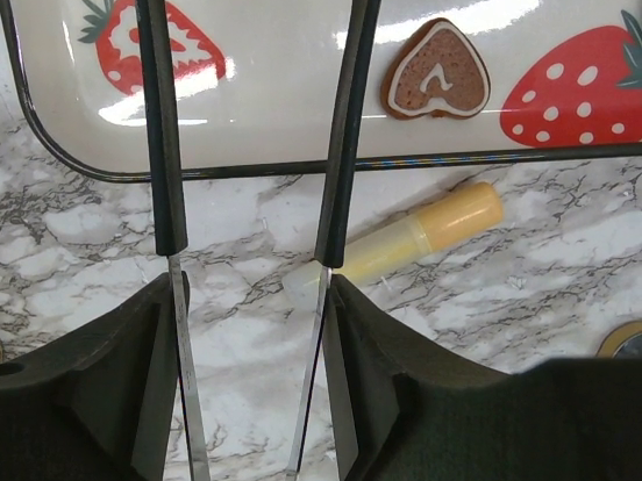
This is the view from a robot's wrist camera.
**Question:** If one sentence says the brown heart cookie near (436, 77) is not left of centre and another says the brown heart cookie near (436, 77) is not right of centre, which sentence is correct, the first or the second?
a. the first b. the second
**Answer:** a. the first

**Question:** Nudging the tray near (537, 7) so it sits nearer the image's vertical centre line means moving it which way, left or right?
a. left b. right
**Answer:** a. left

